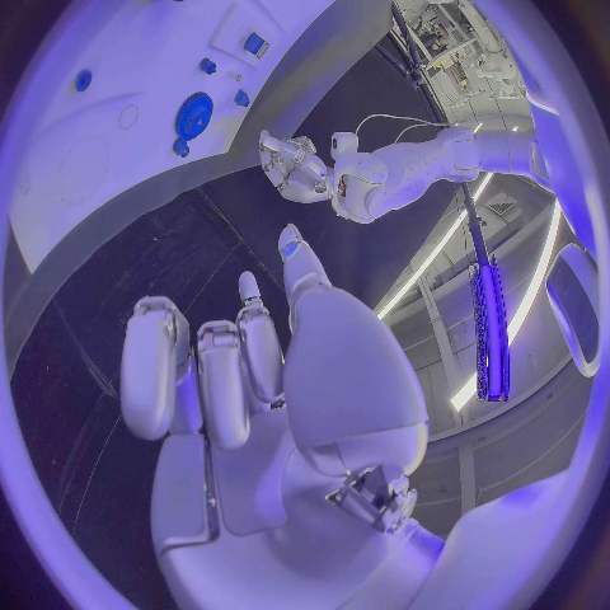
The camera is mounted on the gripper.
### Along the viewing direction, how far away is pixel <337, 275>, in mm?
1197

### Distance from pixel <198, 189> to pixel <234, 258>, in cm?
37.4

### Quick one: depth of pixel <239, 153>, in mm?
367

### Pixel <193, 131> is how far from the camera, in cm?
16.4

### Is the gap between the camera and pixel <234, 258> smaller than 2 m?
yes

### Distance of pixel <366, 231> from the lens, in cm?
107.6

